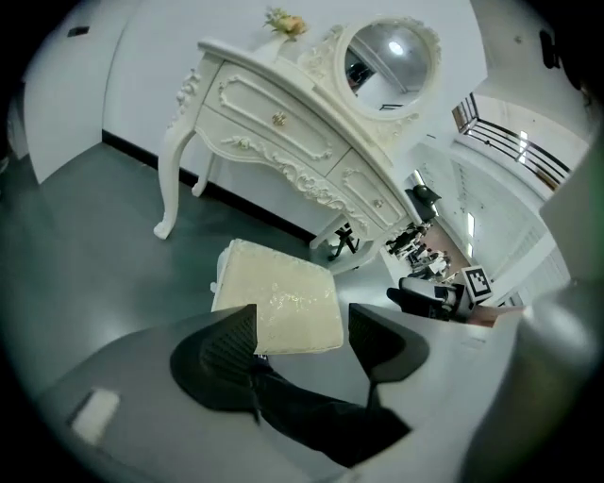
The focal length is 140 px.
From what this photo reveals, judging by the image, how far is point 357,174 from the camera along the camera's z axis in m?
0.408

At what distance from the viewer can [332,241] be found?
149.3cm

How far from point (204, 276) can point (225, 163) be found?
0.633m

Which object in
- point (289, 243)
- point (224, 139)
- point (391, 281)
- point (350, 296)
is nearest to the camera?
point (224, 139)

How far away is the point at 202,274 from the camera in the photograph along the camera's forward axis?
0.596 metres

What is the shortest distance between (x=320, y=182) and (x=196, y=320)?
0.439 metres

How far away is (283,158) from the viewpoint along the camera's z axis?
0.358 metres

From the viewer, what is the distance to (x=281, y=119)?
0.273 m

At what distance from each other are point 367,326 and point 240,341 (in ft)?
0.239

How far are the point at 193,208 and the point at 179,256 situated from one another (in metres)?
0.328

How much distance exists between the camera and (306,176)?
40.4 centimetres

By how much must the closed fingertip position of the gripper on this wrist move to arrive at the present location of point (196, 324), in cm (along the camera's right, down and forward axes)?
(-5.6, -1.4, -6.0)

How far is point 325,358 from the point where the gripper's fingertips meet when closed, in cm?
96.8

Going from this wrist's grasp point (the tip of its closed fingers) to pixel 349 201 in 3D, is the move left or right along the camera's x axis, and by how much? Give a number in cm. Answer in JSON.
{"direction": "right", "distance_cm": 15.2}

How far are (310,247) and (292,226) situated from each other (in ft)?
0.834

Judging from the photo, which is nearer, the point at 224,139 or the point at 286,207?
the point at 224,139

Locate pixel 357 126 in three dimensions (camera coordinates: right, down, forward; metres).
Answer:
(0.244, -0.514, 0.529)

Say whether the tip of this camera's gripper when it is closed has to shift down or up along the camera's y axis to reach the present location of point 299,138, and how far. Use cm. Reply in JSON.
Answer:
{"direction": "up", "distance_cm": 31.4}

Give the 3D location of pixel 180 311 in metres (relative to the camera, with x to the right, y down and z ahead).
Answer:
(-0.522, 0.310, 0.452)

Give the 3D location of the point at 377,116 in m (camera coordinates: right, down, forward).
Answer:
(0.367, -0.616, 0.535)

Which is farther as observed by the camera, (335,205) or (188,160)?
(188,160)

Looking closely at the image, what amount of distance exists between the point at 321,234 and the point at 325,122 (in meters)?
0.854

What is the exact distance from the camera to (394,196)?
0.442 m

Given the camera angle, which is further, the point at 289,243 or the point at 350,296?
the point at 350,296

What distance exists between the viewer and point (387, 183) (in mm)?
407

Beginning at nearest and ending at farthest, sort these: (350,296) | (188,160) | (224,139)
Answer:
(224,139), (188,160), (350,296)

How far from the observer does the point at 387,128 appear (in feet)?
1.892
